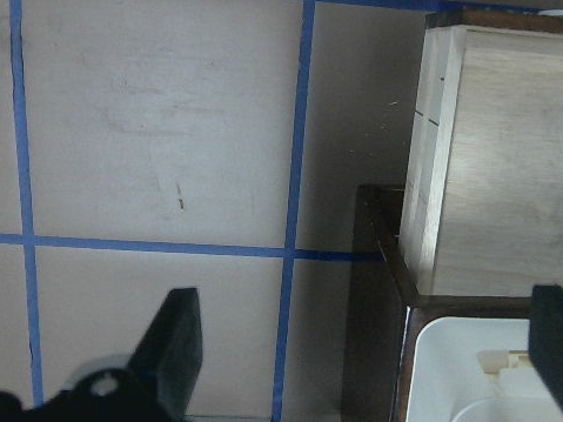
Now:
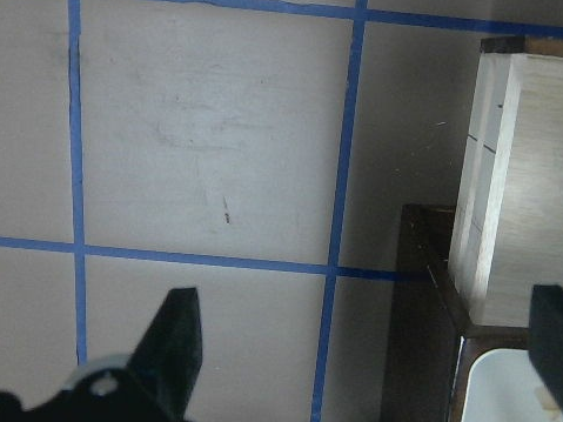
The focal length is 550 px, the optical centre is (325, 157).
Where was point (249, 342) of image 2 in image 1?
[208, 329]
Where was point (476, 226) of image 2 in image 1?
[422, 199]
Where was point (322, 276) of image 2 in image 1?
[279, 259]
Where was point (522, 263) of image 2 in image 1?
[471, 237]
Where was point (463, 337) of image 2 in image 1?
[409, 307]
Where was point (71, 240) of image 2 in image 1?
[19, 231]
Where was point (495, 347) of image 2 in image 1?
[440, 315]
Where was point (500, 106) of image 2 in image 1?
[442, 79]
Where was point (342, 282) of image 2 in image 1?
[299, 265]
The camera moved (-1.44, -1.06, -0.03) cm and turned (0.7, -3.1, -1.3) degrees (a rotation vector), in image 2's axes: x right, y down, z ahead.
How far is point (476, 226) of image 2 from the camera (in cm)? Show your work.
In image 1: (422, 199)
Lens distortion: small
Corrected for the turn = (422, 199) rotated by (-0.7, 3.1, 1.3) degrees = (452, 209)
Parallax in x = 452 − 476 = -24 px
Pixels from centre = 452 − 325 = 127 px
Depth = (focal length × move right − pixels from centre × move ahead) ÷ parallax = (550 × (-1.44) − 127 × (-0.03)) ÷ (-24) = (-792 − (-3.81)) ÷ (-24) = -788.19 ÷ (-24) = 32.8 cm
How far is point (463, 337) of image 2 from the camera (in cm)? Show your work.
In image 1: (409, 307)
Lens distortion: small
Corrected for the turn = (409, 307) rotated by (-0.7, 3.1, 1.3) degrees = (437, 318)
Parallax in x = 437 − 463 = -26 px
Pixels from centre = 437 − 325 = 112 px
Depth = (focal length × move right − pixels from centre × move ahead) ÷ parallax = (550 × (-1.44) − 112 × (-0.03)) ÷ (-26) = (-792 − (-3.36)) ÷ (-26) = -788.64 ÷ (-26) = 30.3 cm
